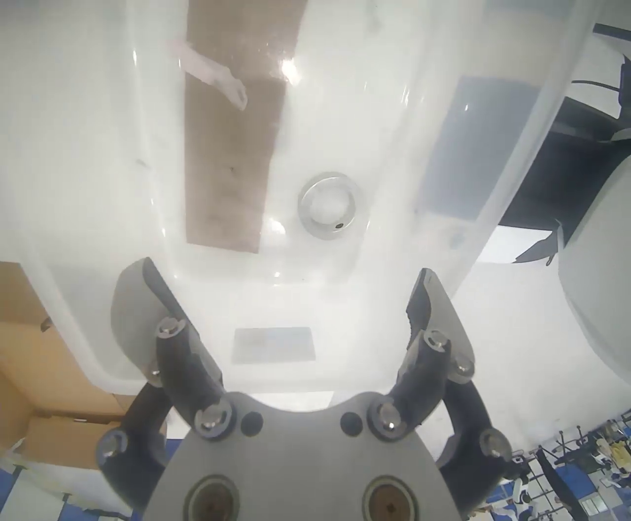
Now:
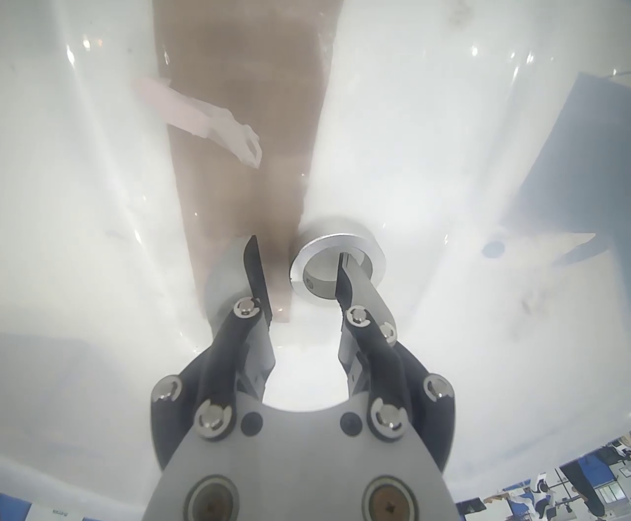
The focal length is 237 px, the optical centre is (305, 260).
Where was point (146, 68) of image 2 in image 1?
[176, 34]
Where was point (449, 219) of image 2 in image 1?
[381, 166]
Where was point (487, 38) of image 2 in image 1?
[396, 35]
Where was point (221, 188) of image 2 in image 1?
[217, 125]
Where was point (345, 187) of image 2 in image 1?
[306, 133]
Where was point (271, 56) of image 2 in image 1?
[259, 36]
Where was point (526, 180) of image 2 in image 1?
[434, 138]
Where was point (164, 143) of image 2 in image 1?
[180, 87]
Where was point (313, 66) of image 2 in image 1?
[285, 44]
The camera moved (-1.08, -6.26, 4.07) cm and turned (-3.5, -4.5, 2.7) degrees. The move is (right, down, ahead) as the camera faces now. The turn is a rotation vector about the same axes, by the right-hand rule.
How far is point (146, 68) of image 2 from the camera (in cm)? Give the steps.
Match in image 1: (176, 34)
Lens distortion: too large to triangulate
Depth by eye ≈ 8.4 cm
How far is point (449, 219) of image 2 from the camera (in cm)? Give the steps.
Match in image 1: (381, 166)
Lens distortion: small
With the camera's turn undone = (381, 166) rotated by (3.5, 4.5, -2.7) degrees = (399, 142)
Disparity in y = 142 - 219 = -77 px
Pixels from centre = 142 - 260 = -118 px
Depth = (focal length · move down - pixels from centre · move ahead) / disparity = (237 · (-6.26) - (-118) · 4.07) / (-77) = (-1483.62 - (-480.26)) / (-77) = -1003.36 / (-77) = 13.0 cm
